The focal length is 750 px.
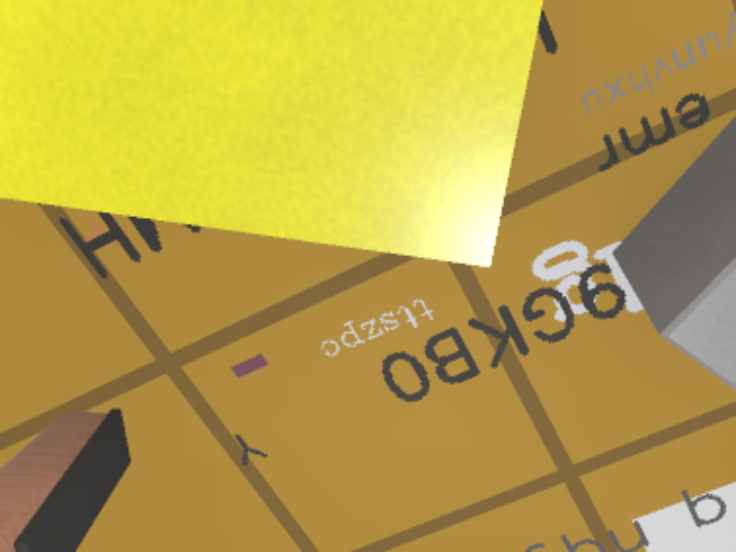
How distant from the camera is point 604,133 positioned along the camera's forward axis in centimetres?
9.5

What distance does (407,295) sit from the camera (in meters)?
0.107

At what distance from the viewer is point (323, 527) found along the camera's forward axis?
0.410 feet

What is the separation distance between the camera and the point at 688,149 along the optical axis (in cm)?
9.5

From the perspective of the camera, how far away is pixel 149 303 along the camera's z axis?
4.36 inches

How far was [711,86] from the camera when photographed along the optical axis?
92 mm

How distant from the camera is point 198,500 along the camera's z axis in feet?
0.409

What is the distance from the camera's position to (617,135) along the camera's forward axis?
9.5cm

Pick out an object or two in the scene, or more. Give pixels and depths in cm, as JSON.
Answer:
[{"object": "block", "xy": [188, 28], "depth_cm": 7.5}]
